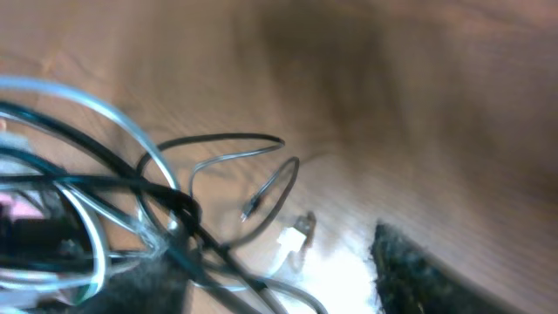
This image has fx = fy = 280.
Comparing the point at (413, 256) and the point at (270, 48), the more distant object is the point at (270, 48).
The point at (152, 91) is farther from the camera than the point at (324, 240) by 0.196 meters.
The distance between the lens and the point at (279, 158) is 0.254 meters.
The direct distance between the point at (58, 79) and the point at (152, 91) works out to 0.457 meters.
